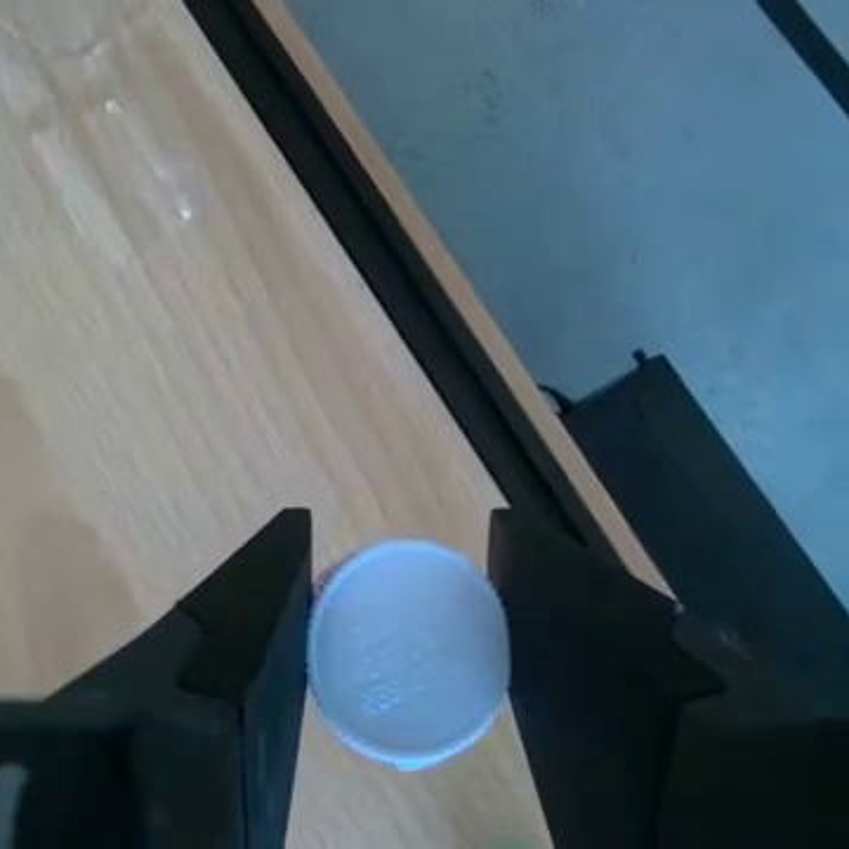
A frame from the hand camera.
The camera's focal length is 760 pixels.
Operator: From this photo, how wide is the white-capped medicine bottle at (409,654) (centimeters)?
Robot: ~2.4 centimeters
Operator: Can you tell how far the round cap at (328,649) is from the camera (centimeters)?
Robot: ~8.8 centimeters
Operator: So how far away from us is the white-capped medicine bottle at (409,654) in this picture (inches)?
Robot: ~3.5 inches
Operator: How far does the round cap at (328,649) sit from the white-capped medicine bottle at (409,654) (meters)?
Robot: ~0.009 meters
